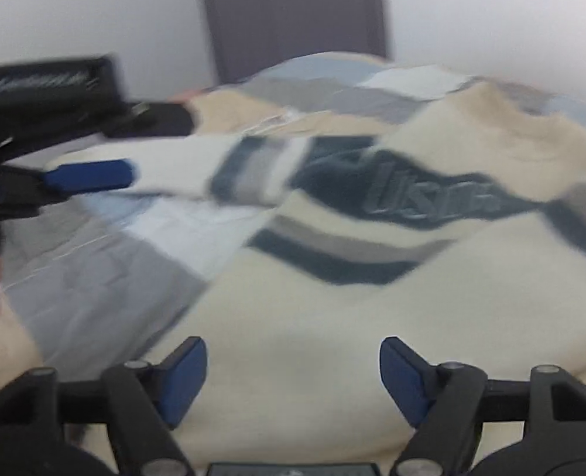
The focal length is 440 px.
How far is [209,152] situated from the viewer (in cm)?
57.8

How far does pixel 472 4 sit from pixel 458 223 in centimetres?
107.6

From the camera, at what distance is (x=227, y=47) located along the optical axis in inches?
77.65

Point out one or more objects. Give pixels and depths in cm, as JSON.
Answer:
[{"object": "sweater", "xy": [345, 301], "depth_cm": 30.3}]

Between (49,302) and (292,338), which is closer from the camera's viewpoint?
(292,338)

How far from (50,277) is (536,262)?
1.500 feet

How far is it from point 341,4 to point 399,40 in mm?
263

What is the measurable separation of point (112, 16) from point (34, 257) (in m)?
1.596

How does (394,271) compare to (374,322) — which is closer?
(374,322)

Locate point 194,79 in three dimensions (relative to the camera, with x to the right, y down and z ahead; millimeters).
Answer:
(-493, -790, 2057)

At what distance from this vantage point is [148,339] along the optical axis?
12.99 inches

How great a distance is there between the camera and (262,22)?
67.85 inches

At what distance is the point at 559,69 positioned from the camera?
1008mm

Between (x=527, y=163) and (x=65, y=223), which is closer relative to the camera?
(x=527, y=163)

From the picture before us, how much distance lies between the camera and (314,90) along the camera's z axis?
2.710ft

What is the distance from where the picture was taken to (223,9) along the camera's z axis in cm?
184.5

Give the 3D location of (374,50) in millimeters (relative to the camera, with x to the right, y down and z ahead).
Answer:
(285, -663, 1432)

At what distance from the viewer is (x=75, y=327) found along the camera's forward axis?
0.348 metres
